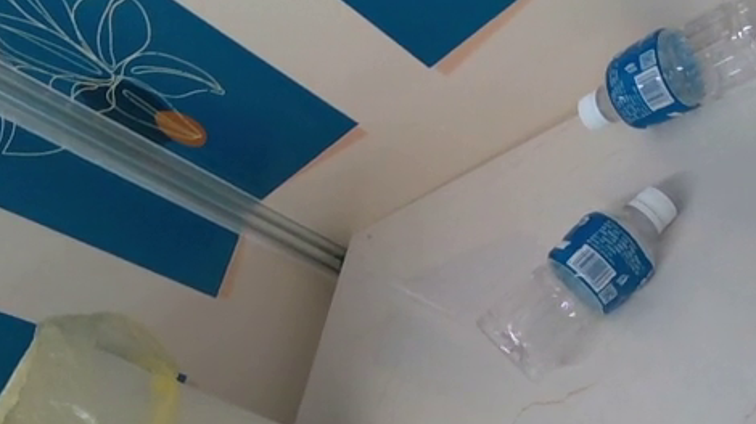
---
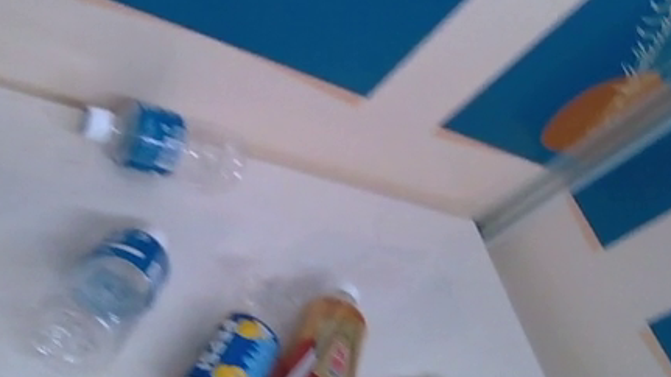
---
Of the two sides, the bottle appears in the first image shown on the right.
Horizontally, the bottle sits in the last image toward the left.
